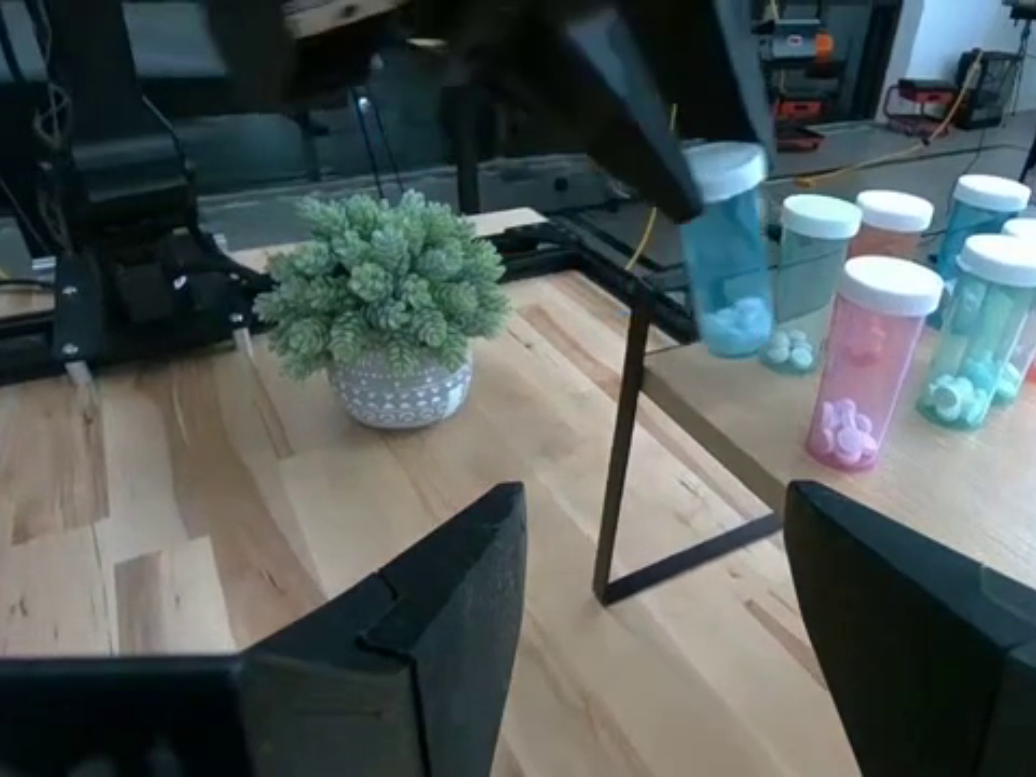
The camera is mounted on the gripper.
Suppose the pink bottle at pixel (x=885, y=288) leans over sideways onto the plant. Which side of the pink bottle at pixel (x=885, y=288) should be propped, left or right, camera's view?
left
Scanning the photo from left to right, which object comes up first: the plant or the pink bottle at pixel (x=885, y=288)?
the plant
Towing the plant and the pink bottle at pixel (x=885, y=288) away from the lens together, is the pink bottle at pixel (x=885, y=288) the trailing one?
yes
